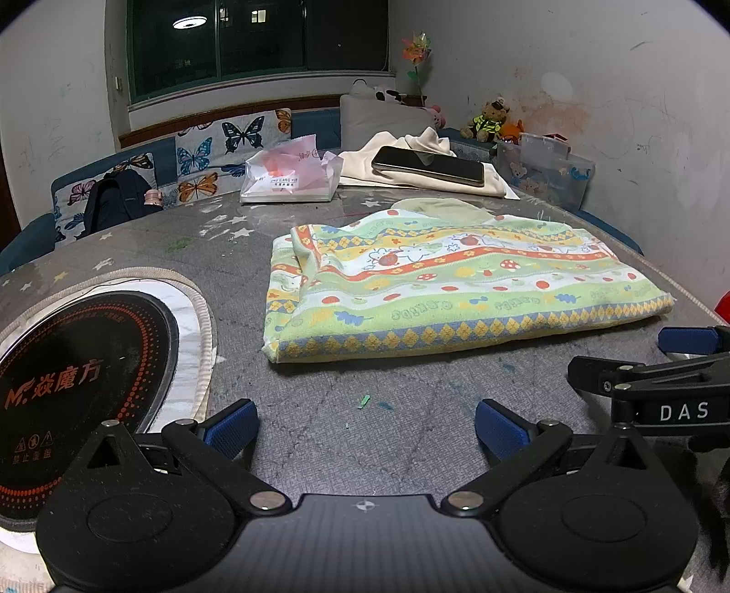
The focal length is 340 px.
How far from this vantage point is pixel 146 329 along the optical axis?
21.7 centimetres

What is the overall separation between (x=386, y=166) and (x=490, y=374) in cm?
37.3

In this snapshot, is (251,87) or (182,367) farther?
(251,87)

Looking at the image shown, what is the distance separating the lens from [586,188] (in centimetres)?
126.9

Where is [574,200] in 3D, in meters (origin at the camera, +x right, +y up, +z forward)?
(0.928, 0.541, 1.249)

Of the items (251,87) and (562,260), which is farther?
(251,87)

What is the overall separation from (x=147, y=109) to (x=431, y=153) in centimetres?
225.6

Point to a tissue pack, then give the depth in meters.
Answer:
(292,176), 0.383 meters

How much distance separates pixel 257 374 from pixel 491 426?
4.82 inches

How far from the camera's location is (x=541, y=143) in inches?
45.96

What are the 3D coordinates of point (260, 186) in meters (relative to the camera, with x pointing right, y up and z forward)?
(-0.135, 0.170, 0.390)

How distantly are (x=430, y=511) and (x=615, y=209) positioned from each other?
5.387 feet

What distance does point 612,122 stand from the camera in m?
1.000

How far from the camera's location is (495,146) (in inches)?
56.26

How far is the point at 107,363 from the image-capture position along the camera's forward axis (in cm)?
18.7

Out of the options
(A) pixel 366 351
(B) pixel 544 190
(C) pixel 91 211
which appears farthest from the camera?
(B) pixel 544 190

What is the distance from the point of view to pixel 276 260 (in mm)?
261

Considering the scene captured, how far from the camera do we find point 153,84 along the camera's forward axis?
160.1 cm

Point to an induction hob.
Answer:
[77, 388]
